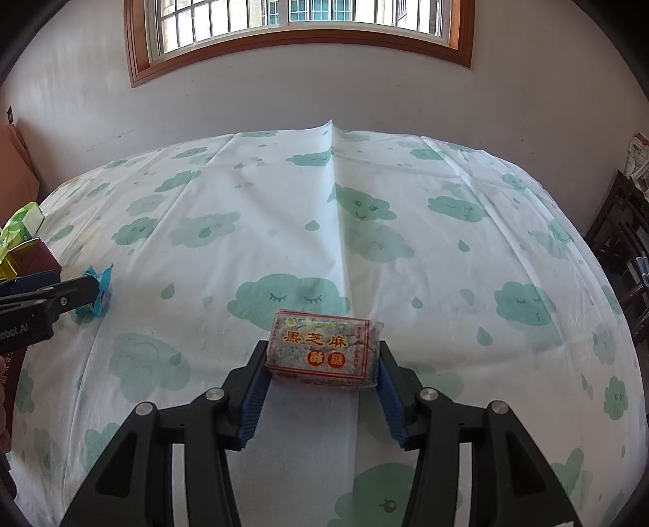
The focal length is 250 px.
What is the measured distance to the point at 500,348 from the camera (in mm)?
124

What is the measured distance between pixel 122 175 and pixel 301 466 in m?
0.51

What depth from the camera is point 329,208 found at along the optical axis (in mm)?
206

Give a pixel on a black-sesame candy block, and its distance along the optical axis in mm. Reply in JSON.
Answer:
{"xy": [324, 350], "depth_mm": 105}

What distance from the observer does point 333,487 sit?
8.3 cm

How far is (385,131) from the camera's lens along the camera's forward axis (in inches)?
35.53

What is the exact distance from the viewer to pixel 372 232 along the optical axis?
191 mm

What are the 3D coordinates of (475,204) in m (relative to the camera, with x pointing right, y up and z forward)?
(0.173, 0.084, 0.229)

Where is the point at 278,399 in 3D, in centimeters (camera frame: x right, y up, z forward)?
(-2.0, -5.9, 11.2)

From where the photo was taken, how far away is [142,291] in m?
0.15

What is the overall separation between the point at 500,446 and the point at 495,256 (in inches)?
7.10

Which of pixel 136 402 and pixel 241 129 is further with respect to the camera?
pixel 241 129

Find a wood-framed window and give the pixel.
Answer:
[300, 28]

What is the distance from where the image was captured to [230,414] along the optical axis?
0.231 feet

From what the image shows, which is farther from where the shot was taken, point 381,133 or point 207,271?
point 381,133

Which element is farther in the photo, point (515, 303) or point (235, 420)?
point (515, 303)

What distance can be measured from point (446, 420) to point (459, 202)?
0.24 metres

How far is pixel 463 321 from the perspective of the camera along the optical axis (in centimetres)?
13.9

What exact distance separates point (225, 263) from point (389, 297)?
11.5cm
